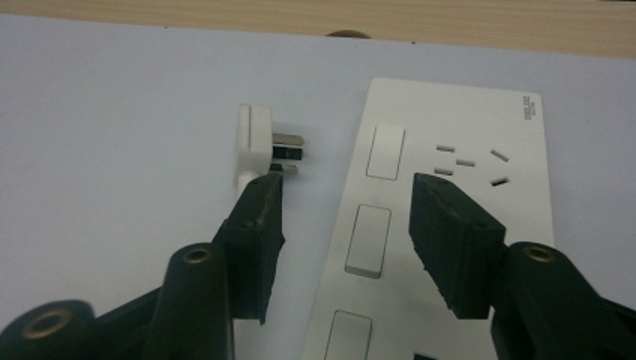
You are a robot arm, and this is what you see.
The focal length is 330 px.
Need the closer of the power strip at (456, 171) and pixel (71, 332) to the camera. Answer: pixel (71, 332)
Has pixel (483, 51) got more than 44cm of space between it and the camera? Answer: nope
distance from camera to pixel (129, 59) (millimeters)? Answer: 258mm
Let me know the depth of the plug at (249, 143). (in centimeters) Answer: 15.4cm
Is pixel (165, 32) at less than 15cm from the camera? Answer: nope
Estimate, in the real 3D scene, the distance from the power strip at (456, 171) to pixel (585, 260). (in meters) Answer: 0.069m
